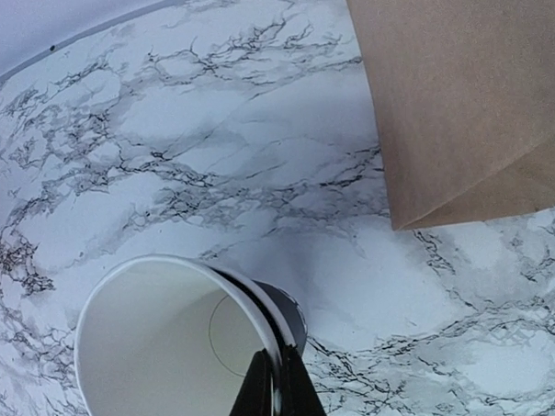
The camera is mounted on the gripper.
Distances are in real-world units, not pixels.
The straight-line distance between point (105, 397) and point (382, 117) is 224 mm.
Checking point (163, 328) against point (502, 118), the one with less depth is point (502, 118).
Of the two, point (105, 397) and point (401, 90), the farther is point (401, 90).
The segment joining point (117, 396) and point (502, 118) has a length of 165 mm.
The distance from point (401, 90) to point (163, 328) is 166 mm.
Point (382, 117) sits 204 mm from the camera.
